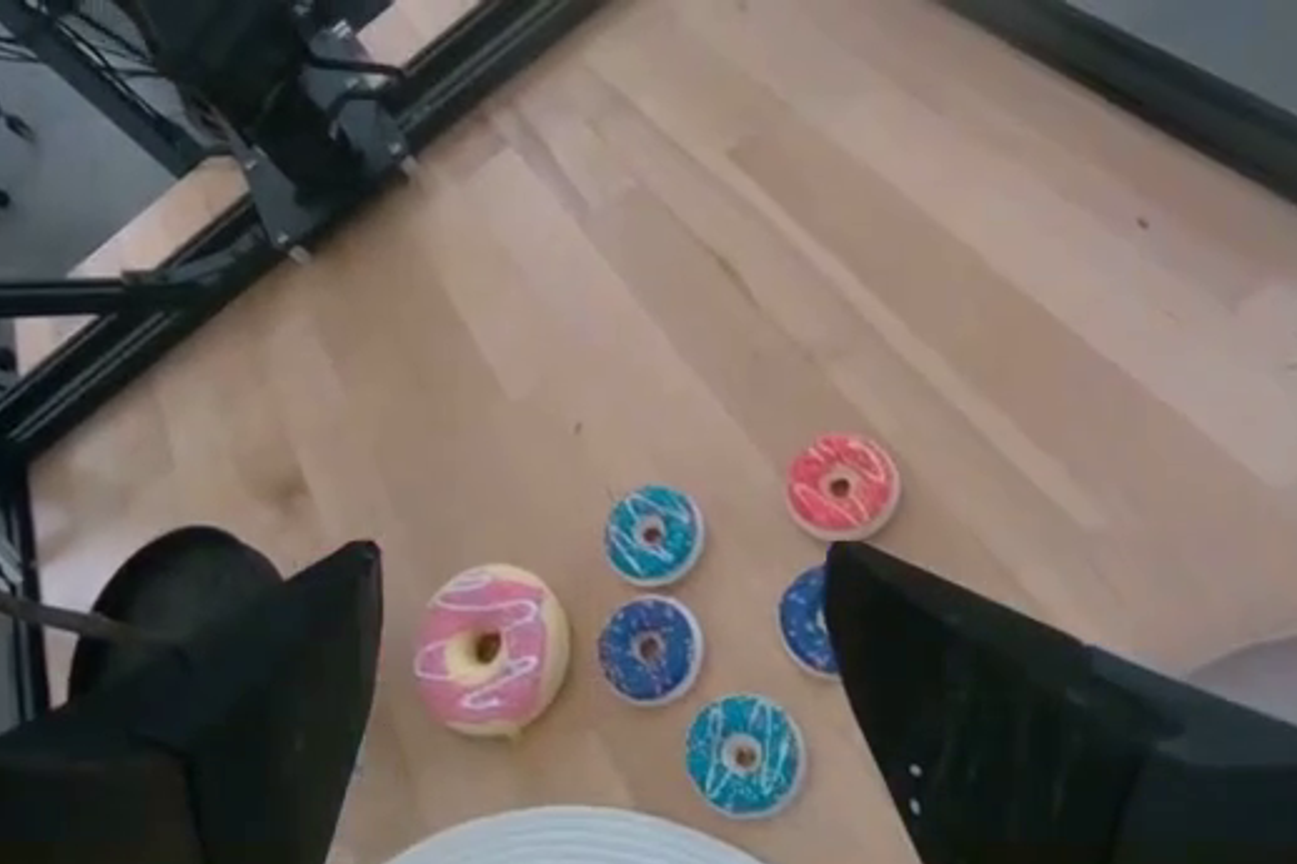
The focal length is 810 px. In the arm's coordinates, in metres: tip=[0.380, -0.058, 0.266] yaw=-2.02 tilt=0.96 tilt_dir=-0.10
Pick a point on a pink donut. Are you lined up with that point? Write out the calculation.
Pink donut: at (489, 649)
Where the gripper would land, going straight down: (869, 799)
Gap right in the picture ≈ -0.164 m
Gap up in the picture ≈ 0.075 m
Picture right, in the arm's axes = (cos(yaw), sin(yaw)) = (cos(-2.02), sin(-2.02)) = (-0.434, -0.901)
Picture up, in the arm's axes = (-sin(yaw), cos(yaw)) = (0.901, -0.434)
Move = gap right × picture right + gap up × picture up = -0.164 × (-0.434, -0.901) + 0.075 × (0.901, -0.434) = (0.139, 0.115) m
New position = tip + move = (0.380, -0.058) + (0.139, 0.115) = (0.519, 0.057) m
Distance to move = √(0.139² + 0.115²) = 0.180 m
Lined up (within 0.02 m)? 0.180 ≥ 0.02, so no
